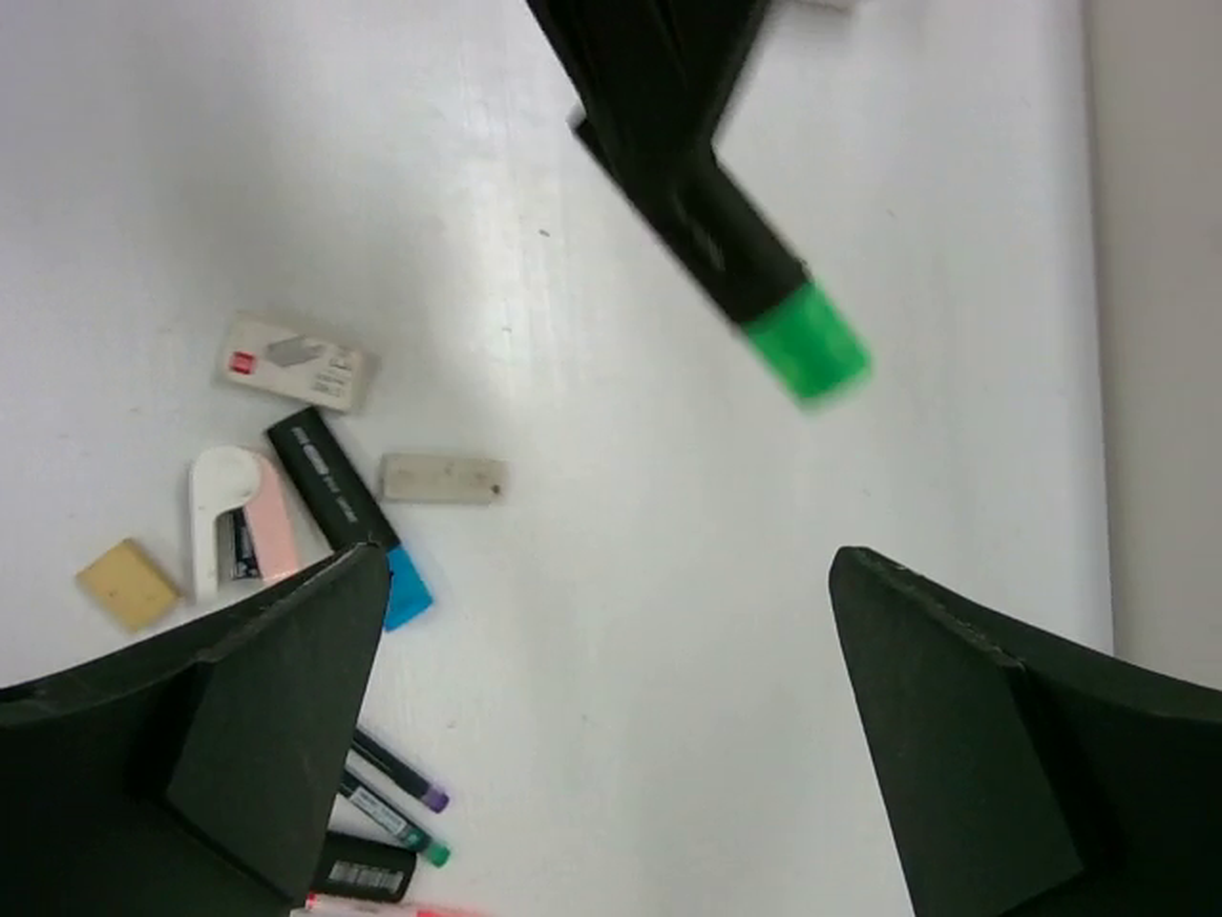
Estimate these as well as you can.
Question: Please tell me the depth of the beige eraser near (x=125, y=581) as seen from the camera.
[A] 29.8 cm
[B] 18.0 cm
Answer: A

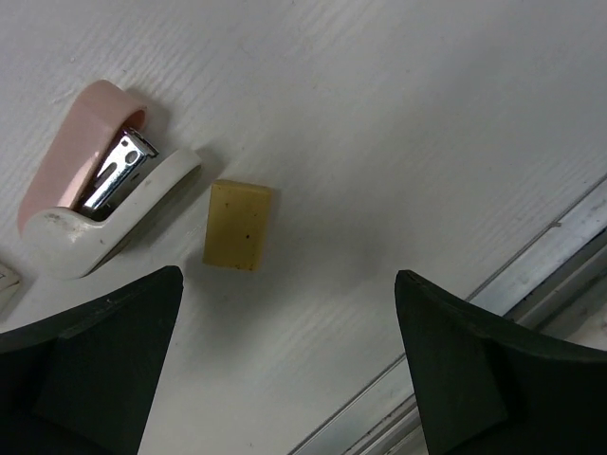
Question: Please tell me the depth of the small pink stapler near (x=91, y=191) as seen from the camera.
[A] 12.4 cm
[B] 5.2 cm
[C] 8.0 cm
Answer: A

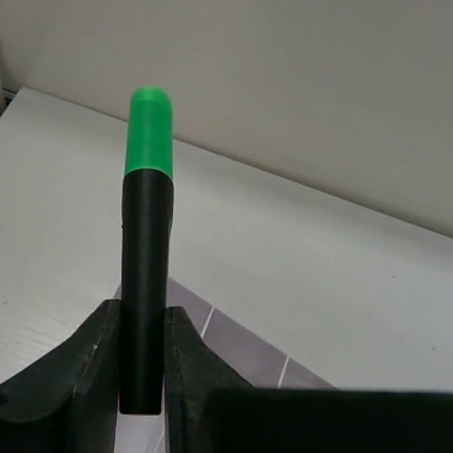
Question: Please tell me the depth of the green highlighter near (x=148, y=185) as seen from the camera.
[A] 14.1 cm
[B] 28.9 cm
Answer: A

